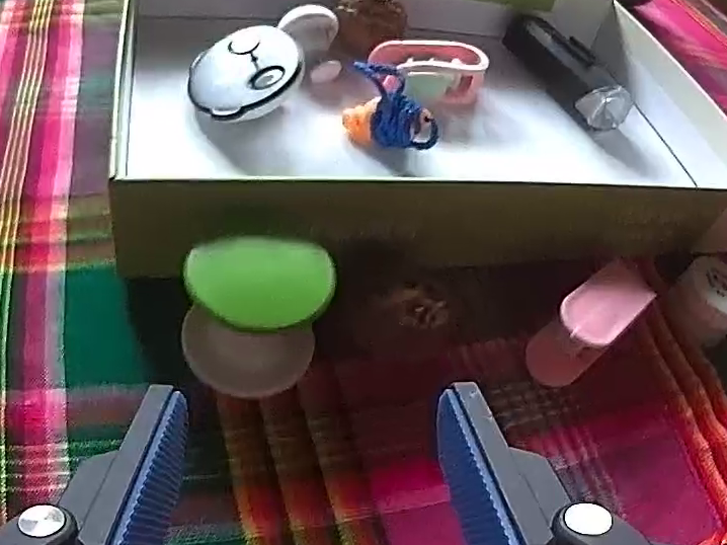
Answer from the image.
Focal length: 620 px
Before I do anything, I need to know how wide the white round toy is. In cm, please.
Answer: 4.2
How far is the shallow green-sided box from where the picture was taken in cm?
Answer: 16.2
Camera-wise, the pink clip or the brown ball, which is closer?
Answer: pink clip
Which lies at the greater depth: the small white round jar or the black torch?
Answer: black torch
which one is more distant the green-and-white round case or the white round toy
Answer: white round toy
